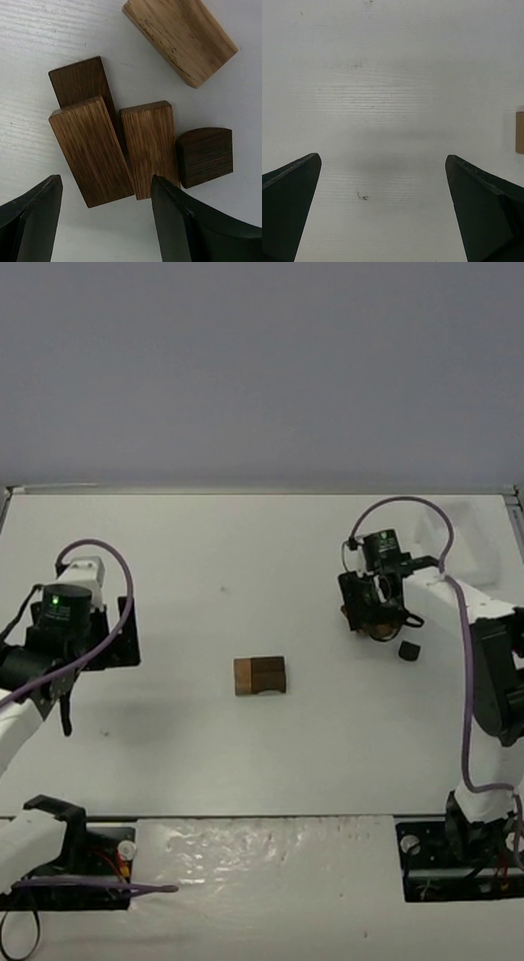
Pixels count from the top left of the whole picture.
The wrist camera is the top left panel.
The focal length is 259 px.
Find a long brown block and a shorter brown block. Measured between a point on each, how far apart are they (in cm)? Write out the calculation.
Long brown block: pixel (92, 153), depth ~ 14.0 cm
Shorter brown block: pixel (147, 146), depth ~ 15.4 cm
Gap in the image plane ~ 3.2 cm
Depth gap = 15.4 - 14.0 = 1.4 cm
Distance = sqrt(gap in the image plane**2 + depth gap**2) = sqrt(3.2**2 + 1.4**2) = 3.5 cm
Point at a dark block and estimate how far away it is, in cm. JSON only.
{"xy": [78, 81], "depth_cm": 14.1}
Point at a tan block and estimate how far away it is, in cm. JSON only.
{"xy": [180, 36], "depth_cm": 13.2}
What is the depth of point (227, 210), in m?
0.189
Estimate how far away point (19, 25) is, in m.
0.141
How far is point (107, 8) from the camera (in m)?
0.139
